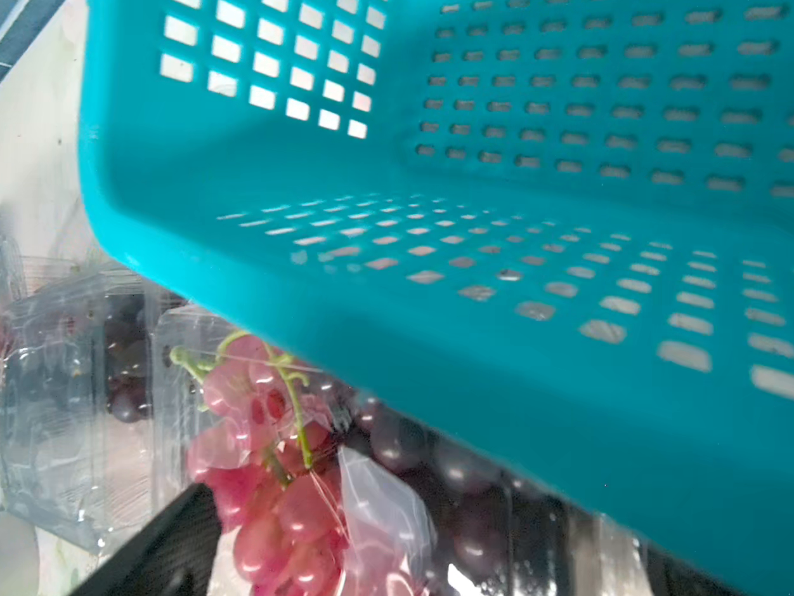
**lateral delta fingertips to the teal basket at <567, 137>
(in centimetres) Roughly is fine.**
5 right

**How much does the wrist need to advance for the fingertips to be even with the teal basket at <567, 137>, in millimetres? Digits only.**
91

